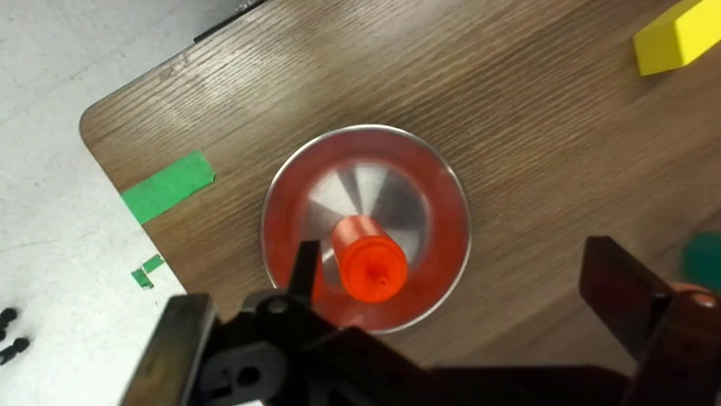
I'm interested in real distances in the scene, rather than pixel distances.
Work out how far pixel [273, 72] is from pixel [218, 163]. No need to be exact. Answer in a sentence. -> Pixel [273, 72] and pixel [218, 163] sit about 7 cm from each other.
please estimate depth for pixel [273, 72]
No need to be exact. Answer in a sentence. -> Pixel [273, 72] is at a depth of 33 cm.
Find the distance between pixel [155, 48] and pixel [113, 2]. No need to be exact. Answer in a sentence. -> The 3D distance between pixel [155, 48] and pixel [113, 2] comes to 12 cm.
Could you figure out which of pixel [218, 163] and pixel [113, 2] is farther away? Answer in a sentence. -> Comparing pixel [218, 163] with pixel [113, 2], the object at greater depth is pixel [113, 2].
